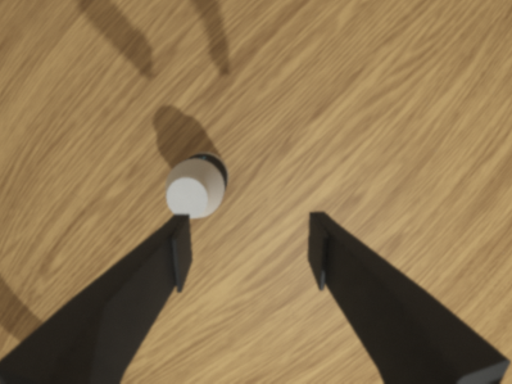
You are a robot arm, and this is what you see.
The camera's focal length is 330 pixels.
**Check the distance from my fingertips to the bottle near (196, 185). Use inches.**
3.6

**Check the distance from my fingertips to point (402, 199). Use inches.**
9.7

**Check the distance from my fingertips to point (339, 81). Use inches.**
8.7

